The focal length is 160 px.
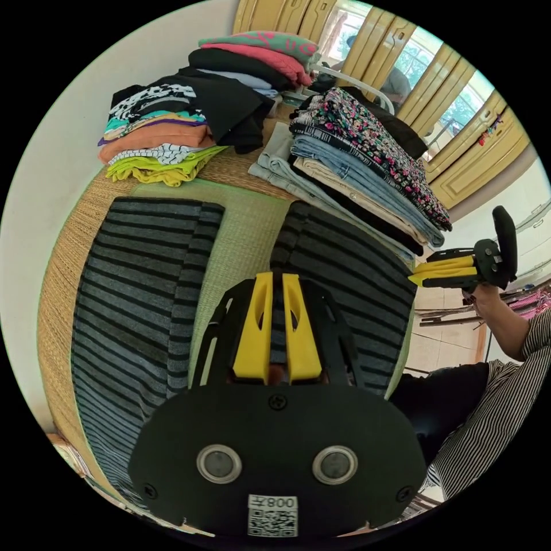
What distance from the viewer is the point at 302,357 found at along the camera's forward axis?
68 millimetres

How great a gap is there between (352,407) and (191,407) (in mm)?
58

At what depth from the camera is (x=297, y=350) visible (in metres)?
0.070

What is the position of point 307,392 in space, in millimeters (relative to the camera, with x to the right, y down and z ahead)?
(11, 40, 50)

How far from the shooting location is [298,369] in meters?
0.063

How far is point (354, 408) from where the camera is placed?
0.043m

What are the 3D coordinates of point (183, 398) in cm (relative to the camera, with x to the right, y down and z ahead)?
(-3.6, 4.5, 4.5)

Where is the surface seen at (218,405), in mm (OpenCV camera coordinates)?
(-21, 44, 45)

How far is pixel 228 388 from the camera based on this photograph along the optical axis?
0.050m

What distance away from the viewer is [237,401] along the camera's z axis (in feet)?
0.153

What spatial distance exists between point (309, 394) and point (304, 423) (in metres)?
0.011

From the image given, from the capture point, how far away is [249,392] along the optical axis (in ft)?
0.163

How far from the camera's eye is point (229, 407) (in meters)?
0.044

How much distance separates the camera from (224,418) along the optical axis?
0.041m
